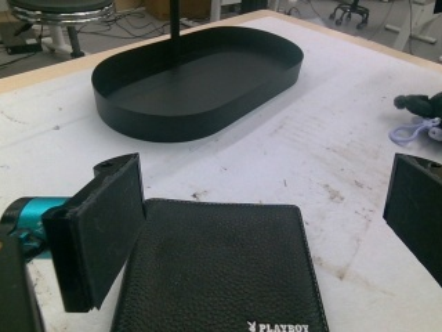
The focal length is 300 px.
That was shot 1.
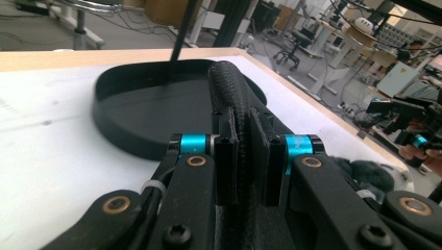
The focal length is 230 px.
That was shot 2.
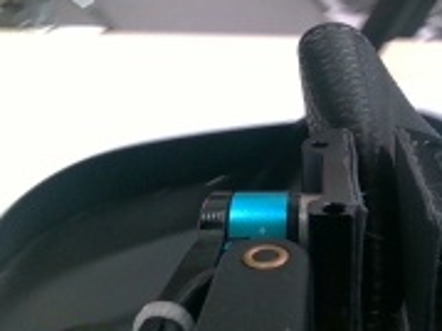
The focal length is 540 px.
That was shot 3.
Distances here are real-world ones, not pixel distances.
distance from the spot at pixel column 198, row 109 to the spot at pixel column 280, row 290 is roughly 21.3 centimetres
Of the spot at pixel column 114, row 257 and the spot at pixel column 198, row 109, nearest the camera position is the spot at pixel column 114, row 257.
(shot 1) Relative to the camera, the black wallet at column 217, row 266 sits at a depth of 18.1 centimetres.
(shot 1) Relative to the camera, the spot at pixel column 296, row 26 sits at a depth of 60.6 centimetres.
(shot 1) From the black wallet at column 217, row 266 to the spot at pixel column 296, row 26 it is 57.0 centimetres.
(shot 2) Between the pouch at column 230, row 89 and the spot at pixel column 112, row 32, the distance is 203.0 centimetres.
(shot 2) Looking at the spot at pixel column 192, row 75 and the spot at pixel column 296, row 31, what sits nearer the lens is the spot at pixel column 192, row 75.
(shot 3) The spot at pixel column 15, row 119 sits 21.8 centimetres from the camera.
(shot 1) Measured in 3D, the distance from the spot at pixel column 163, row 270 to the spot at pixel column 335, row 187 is 16.1 centimetres.
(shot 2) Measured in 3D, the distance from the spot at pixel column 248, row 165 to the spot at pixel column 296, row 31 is 395.8 centimetres.
